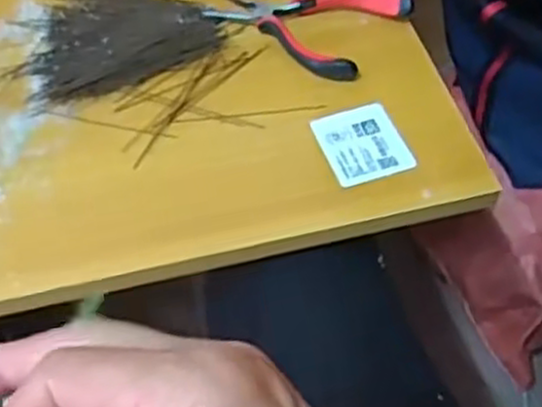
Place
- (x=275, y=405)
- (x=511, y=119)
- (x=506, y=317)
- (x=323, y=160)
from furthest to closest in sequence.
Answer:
1. (x=506, y=317)
2. (x=511, y=119)
3. (x=323, y=160)
4. (x=275, y=405)

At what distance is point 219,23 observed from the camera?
54.7cm

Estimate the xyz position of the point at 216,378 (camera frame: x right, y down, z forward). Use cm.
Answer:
(-1.4, 4.4, 19.0)

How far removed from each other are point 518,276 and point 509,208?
0.074 meters

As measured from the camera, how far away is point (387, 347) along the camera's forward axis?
434mm

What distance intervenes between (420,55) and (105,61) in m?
0.219

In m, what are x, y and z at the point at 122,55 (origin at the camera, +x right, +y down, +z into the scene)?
(-0.105, -0.104, 0.535)

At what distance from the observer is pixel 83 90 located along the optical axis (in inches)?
20.31

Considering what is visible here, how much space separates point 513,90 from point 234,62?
1.095 ft

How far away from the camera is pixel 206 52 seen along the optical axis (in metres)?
0.532

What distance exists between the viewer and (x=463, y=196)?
448 mm

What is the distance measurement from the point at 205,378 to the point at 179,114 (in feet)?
1.074

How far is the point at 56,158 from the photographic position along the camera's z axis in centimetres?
47.8

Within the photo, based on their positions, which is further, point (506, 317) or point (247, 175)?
point (506, 317)

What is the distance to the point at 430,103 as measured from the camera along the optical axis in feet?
1.629

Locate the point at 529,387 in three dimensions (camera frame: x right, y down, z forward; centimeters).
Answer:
(30.4, 21.5, 88.8)

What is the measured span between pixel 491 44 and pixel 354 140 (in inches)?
12.77

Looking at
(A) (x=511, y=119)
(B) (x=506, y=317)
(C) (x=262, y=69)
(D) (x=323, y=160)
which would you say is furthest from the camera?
(B) (x=506, y=317)

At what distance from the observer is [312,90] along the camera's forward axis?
0.507 m

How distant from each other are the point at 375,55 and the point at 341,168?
10.0cm

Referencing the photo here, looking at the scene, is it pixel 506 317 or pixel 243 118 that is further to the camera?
pixel 506 317

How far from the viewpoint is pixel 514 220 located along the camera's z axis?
2.706 feet
